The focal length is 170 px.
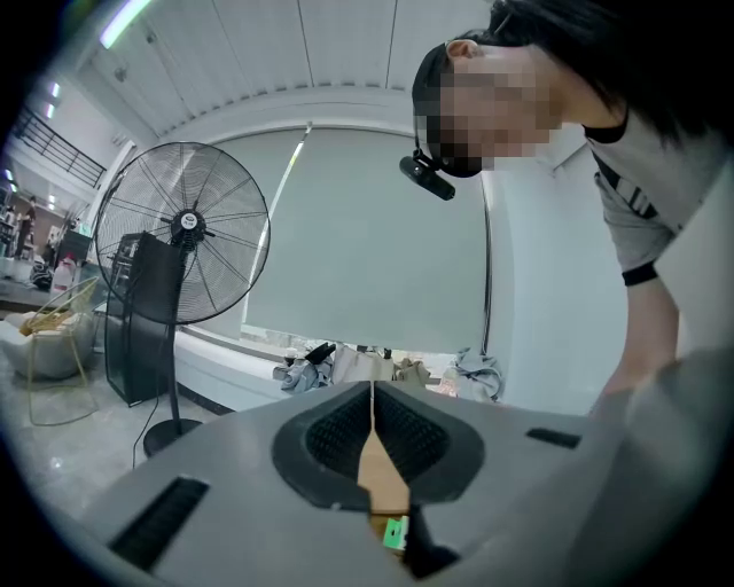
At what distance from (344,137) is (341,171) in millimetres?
476

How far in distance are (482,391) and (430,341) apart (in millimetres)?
463

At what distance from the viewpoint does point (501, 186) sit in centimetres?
108.6

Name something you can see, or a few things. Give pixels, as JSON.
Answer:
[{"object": "tall pedestal fan", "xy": [185, 224]}]

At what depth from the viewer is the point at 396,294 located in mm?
1159

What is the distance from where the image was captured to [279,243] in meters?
1.145

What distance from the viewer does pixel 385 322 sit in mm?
1134

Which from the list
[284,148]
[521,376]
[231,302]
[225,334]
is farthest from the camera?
[284,148]

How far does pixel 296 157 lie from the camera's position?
1.235m

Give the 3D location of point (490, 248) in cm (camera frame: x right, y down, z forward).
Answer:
(102.0, -38.5, 124.2)

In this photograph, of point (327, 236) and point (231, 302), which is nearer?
point (231, 302)

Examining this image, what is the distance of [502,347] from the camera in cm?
98.5

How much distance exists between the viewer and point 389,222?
1.209 m

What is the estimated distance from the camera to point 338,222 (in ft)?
3.892

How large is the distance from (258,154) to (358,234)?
1387 mm

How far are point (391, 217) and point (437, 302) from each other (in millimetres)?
707

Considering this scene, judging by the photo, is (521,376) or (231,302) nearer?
(231,302)

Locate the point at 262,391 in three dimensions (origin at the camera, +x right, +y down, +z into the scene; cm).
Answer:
(-60.3, 55.6, 81.6)
